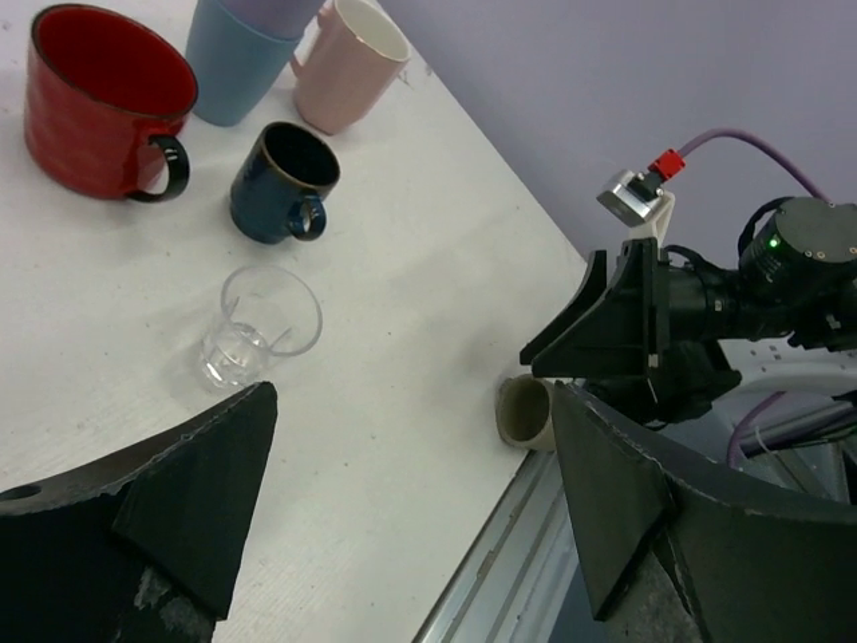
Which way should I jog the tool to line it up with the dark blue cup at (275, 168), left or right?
left
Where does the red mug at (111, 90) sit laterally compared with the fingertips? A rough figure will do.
left 0.21 metres
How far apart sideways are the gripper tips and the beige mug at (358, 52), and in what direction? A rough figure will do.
left 0.06 metres
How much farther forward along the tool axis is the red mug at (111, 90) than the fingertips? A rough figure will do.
~0.28 metres
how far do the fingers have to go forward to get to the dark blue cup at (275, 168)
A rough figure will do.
~0.24 metres
